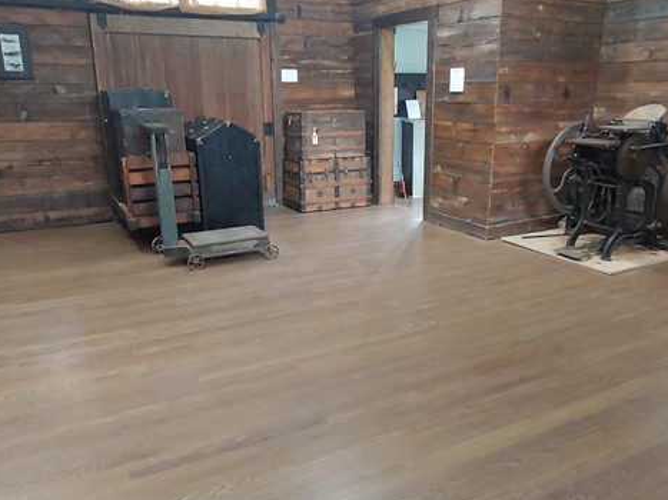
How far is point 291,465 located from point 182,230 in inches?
119

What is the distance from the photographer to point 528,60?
4553 millimetres

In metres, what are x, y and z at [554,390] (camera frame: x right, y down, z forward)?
(0.91, 0.58, 2.37)

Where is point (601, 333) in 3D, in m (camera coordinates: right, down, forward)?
(1.37, 0.43, 2.90)

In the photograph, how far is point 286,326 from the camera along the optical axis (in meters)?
3.06

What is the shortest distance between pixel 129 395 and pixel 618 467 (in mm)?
1858

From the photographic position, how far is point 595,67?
491cm

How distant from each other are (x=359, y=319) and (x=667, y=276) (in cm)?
217

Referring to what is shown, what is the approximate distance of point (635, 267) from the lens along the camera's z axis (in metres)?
3.94

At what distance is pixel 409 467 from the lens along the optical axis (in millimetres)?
1909

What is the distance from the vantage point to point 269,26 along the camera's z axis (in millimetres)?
5960

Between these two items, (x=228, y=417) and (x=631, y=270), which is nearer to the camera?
(x=228, y=417)

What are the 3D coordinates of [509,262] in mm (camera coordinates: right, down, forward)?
(1275, 89, 4150)

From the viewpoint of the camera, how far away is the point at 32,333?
9.91 ft

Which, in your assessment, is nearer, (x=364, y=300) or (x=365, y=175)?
(x=364, y=300)

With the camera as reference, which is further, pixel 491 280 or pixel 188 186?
pixel 188 186

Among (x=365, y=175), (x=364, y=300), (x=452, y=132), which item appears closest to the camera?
(x=364, y=300)

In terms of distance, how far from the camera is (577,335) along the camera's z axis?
9.49 ft

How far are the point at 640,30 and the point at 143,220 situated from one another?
13.6 ft

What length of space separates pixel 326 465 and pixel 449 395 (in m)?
0.66

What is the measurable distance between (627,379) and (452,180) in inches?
116

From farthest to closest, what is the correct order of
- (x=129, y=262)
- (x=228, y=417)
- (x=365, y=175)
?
(x=365, y=175) → (x=129, y=262) → (x=228, y=417)

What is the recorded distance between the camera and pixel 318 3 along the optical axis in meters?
6.17
